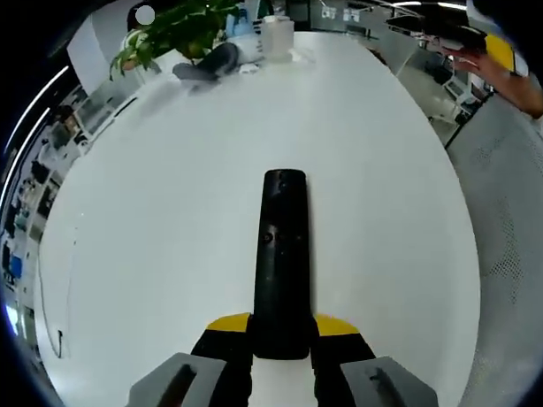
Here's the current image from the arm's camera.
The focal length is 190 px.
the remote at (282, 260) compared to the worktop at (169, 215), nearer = remote
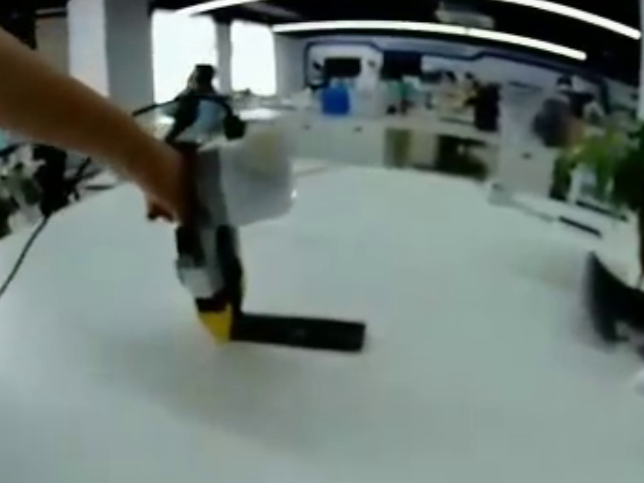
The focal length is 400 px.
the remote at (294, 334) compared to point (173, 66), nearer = remote at (294, 334)
